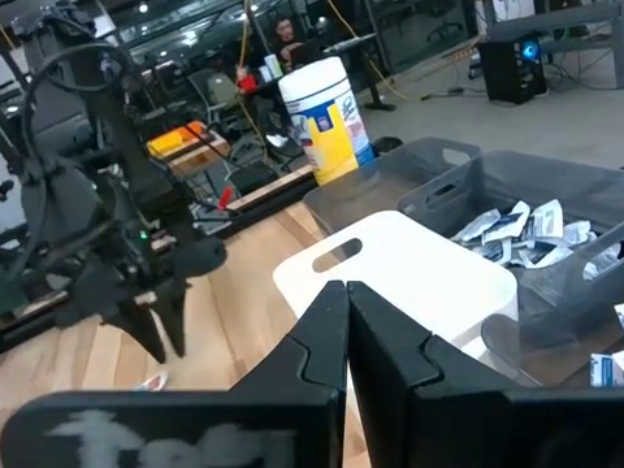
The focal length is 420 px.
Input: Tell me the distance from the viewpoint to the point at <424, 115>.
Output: 398.6 cm
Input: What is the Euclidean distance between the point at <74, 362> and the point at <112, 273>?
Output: 28.5 cm
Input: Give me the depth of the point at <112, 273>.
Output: 38.2 cm
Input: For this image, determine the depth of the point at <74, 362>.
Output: 58.2 cm
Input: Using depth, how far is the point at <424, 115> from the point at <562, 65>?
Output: 116.1 cm
